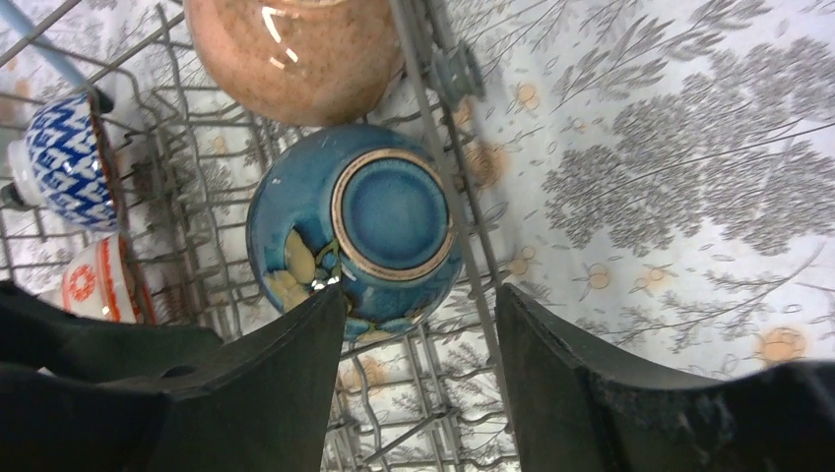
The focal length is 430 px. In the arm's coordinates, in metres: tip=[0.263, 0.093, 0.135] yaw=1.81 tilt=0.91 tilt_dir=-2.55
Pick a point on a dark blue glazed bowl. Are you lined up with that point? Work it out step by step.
Dark blue glazed bowl: pixel (359, 221)
Going straight down, the gripper lands at: (506, 261)
Gap right in the picture ≈ -0.039 m
Gap up in the picture ≈ 0.025 m
Picture right, in the arm's axes = (cos(yaw), sin(yaw)) = (cos(1.81), sin(1.81)) = (-0.237, 0.972)
Picture up, in the arm's axes = (-sin(yaw), cos(yaw)) = (-0.972, -0.237)
Move = gap right × picture right + gap up × picture up = -0.039 × (-0.237, 0.972) + 0.025 × (-0.972, -0.237) = (-0.015, -0.044) m
Goal = tip + move = (0.263, 0.093) + (-0.015, -0.044) = (0.248, 0.049) m
Distance to move = √((-0.015)² + (-0.044)²) = 0.046 m
Lined up (within 0.02 m)? 0.046 ≥ 0.02, so no
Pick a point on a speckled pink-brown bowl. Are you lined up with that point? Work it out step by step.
Speckled pink-brown bowl: pixel (295, 55)
Going straight down, the gripper lands at: (506, 261)
Gap right in the picture ≈ -0.080 m
Gap up in the picture ≈ 0.107 m
Picture right, in the arm's axes = (cos(yaw), sin(yaw)) = (cos(1.81), sin(1.81)) = (-0.237, 0.972)
Picture up, in the arm's axes = (-sin(yaw), cos(yaw)) = (-0.972, -0.237)
Move = gap right × picture right + gap up × picture up = -0.080 × (-0.237, 0.972) + 0.107 × (-0.972, -0.237) = (-0.085, -0.103) m
Goal = tip + move = (0.263, 0.093) + (-0.085, -0.103) = (0.178, -0.010) m
Distance to move = √((-0.085)² + (-0.103)²) = 0.134 m
Lined up (within 0.02 m)? 0.134 ≥ 0.02, so no
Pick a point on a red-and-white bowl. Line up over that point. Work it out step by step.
Red-and-white bowl: pixel (98, 285)
Going straight down, the gripper lands at: (506, 261)
Gap right in the picture ≈ -0.261 m
Gap up in the picture ≈ -0.018 m
Picture right, in the arm's axes = (cos(yaw), sin(yaw)) = (cos(1.81), sin(1.81)) = (-0.237, 0.972)
Picture up, in the arm's axes = (-sin(yaw), cos(yaw)) = (-0.972, -0.237)
Move = gap right × picture right + gap up × picture up = -0.261 × (-0.237, 0.972) + (-0.018) × (-0.972, -0.237) = (0.079, -0.249) m
Goal = tip + move = (0.263, 0.093) + (0.079, -0.249) = (0.342, -0.156) m
Distance to move = √(0.079² + (-0.249)²) = 0.261 m
Already lined up (within 0.02 m)? 0.261 ≥ 0.02, so no
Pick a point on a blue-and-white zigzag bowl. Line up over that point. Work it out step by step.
Blue-and-white zigzag bowl: pixel (64, 172)
Going straight down, the gripper lands at: (506, 261)
Gap right in the picture ≈ -0.290 m
Gap up in the picture ≈ 0.061 m
Picture right, in the arm's axes = (cos(yaw), sin(yaw)) = (cos(1.81), sin(1.81)) = (-0.237, 0.972)
Picture up, in the arm's axes = (-sin(yaw), cos(yaw)) = (-0.972, -0.237)
Move = gap right × picture right + gap up × picture up = -0.290 × (-0.237, 0.972) + 0.061 × (-0.972, -0.237) = (0.009, -0.296) m
Goal = tip + move = (0.263, 0.093) + (0.009, -0.296) = (0.272, -0.203) m
Distance to move = √(0.009² + (-0.296)²) = 0.296 m
Already lined up (within 0.02 m)? 0.296 ≥ 0.02, so no
